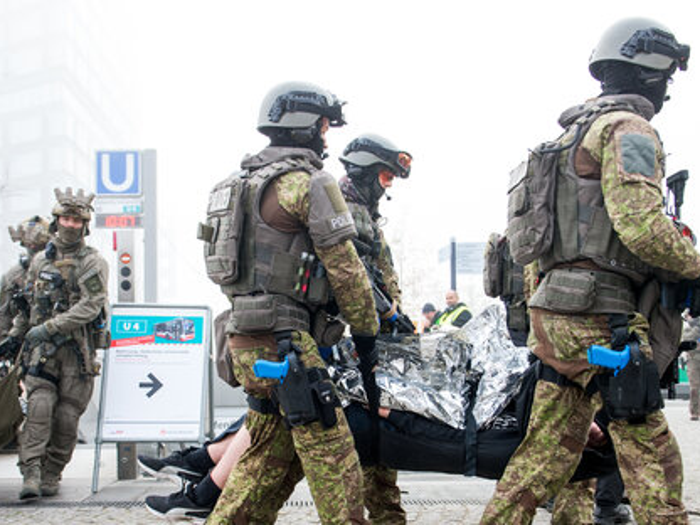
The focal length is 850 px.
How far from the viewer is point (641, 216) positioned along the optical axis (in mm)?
3486

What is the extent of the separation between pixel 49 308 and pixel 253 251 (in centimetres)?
348

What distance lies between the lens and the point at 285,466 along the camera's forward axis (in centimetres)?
385

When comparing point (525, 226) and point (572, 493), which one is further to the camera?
point (572, 493)

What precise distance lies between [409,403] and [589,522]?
1.33 m

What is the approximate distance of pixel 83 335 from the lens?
259 inches

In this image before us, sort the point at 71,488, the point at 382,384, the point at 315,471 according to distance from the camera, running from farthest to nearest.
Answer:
1. the point at 71,488
2. the point at 382,384
3. the point at 315,471

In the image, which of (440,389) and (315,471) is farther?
(440,389)

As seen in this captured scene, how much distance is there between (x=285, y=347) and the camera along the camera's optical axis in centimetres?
363

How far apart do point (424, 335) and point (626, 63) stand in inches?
68.7

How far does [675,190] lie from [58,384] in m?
4.73

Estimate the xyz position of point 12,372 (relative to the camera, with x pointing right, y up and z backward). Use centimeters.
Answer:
(-258, -84, -639)

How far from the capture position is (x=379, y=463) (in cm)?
424

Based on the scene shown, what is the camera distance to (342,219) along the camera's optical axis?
3595mm

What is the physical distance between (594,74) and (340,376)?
191 cm

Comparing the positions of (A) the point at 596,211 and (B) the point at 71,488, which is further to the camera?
(B) the point at 71,488

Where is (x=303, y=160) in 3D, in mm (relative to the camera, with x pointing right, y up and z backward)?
(-210, 460, -3834)

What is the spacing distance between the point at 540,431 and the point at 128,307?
429 cm

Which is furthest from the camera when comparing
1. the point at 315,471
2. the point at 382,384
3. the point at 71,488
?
the point at 71,488

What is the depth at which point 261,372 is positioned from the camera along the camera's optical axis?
3.61m

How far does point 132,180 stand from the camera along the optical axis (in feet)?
27.9

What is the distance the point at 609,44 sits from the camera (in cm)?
394

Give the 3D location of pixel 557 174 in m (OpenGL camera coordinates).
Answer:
(0.93, 0.40, -3.88)
